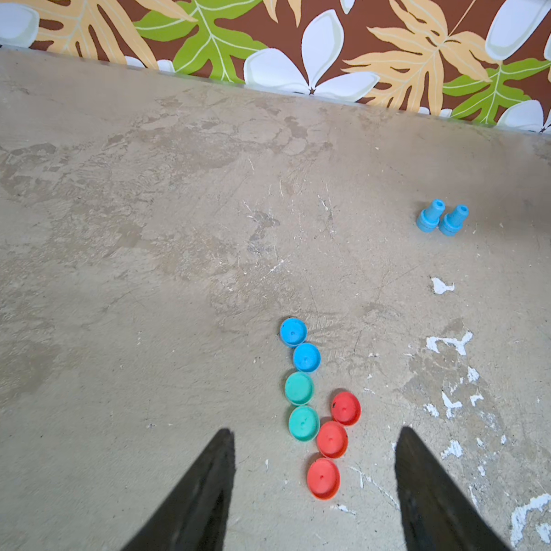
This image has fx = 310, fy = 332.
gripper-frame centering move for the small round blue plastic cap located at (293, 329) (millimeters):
24 left and 96 down
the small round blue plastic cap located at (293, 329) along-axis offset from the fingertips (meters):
0.182
